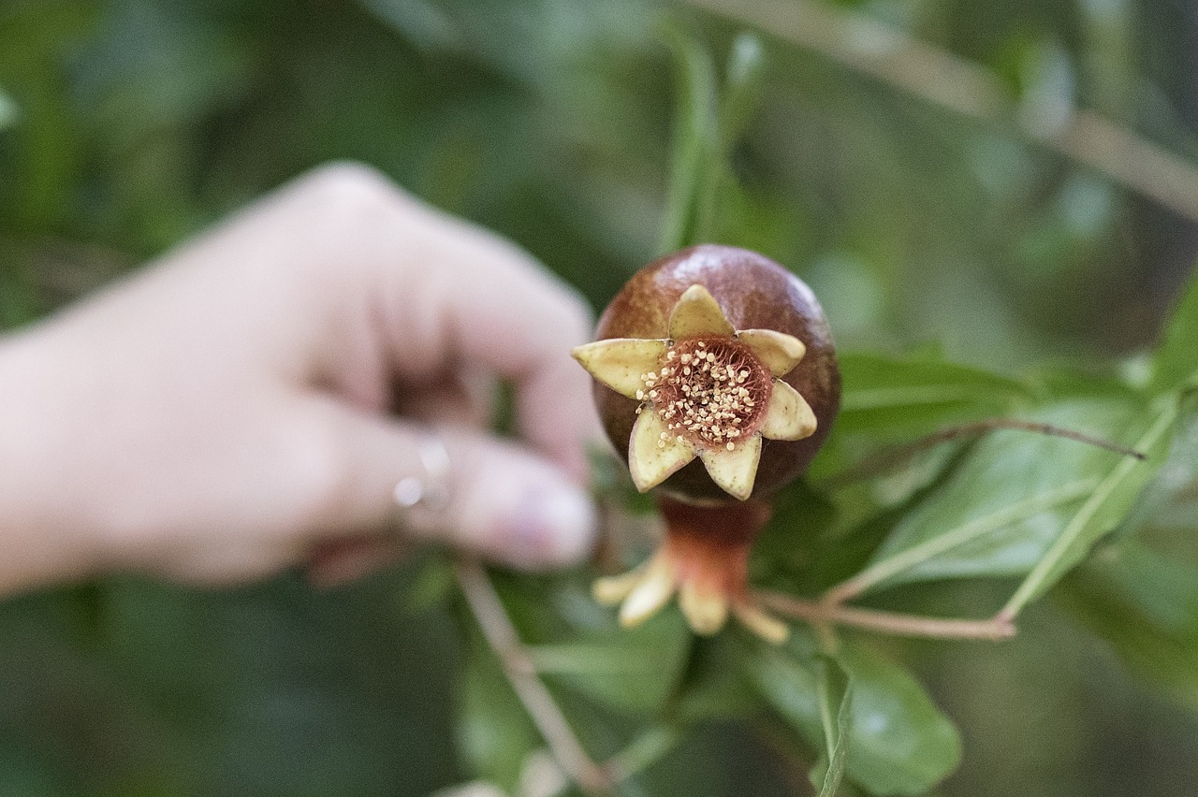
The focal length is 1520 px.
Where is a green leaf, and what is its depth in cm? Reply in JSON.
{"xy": [1028, 499], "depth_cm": 20.6}
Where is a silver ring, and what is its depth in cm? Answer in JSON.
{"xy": [430, 481], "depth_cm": 28.7}
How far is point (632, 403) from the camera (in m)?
0.17
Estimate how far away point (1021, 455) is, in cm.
20.9
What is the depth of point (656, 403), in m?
0.17
